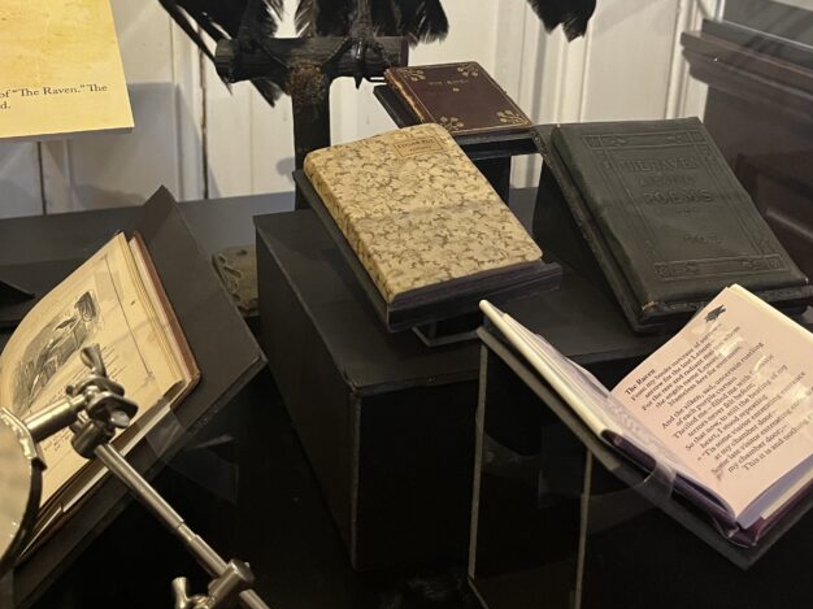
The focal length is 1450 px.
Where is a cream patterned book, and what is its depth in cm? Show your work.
Pixel: (421, 218)
Edges: (314, 152), (535, 279)
Size in pixels = sqrt((535 - 314)^2 + (279 - 152)^2) = 255 px
Physical size: about 8.0 cm
Depth = focal length * physical size / size in pixels = 1450 * 8.0 / 255 = 45.5 cm
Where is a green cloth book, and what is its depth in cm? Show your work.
Pixel: (666, 220)
Edges: (539, 126), (800, 309)
Size in pixels = sqrt((800 - 539)^2 + (309 - 126)^2) = 319 px
Physical size: about 10.3 cm
Depth = focal length * physical size / size in pixels = 1450 * 10.3 / 319 = 46.8 cm
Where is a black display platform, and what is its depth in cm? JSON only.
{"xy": [98, 509], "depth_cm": 37.5}
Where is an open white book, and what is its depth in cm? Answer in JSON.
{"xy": [729, 409], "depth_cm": 40.1}
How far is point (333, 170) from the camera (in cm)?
47.4
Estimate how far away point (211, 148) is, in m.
0.698
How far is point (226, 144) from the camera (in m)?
0.700
